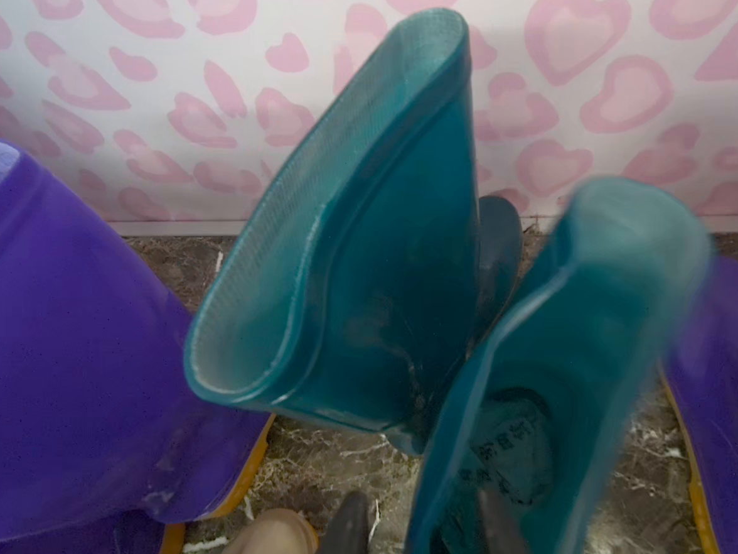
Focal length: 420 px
left/right distance from the fingertips to the glossy dark teal rubber boot at [358, 293]
(Unit: inches) -> left 1
How far to go forward till I'm level with the glossy dark teal rubber boot at [358, 293] (inches)? -> 3
